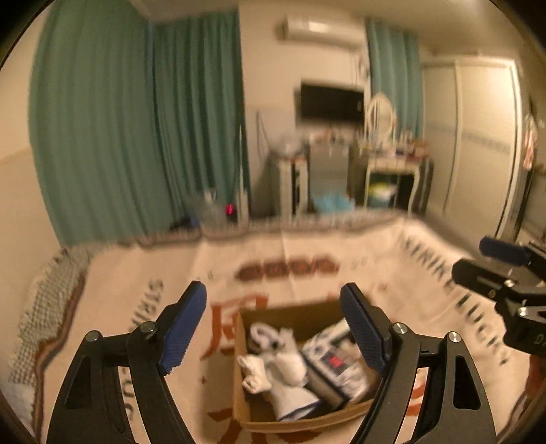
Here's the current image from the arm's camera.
Operator: how far away is pixel column 294, row 386 from the camera in this shot
I need it in m.
Robot: I'd say 0.22 meters.
Operator: Tell me which of pixel column 117, row 87 and pixel column 176, row 80 is more distant from the lens.
Robot: The farther one is pixel column 176, row 80.
Operator: How far apart, point to point, are pixel column 195, row 98 and pixel column 294, row 386? I need it in m.
Robot: It's about 2.25 meters.
Operator: distance from camera to pixel column 209, row 206? I need it in m.
Robot: About 1.67 meters from the camera.
